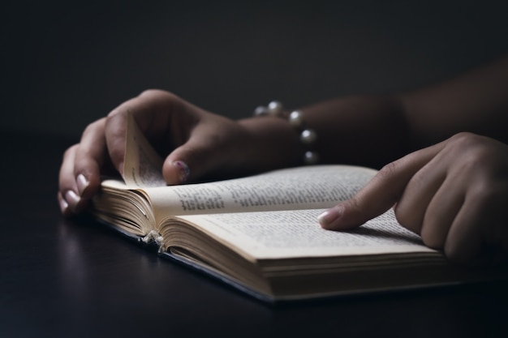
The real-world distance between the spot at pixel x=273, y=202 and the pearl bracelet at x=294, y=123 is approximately 22.6 centimetres.
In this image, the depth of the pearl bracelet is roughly 83.2 centimetres.
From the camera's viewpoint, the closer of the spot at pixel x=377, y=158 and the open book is the open book.
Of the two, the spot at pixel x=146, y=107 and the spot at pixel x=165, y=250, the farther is the spot at pixel x=146, y=107.
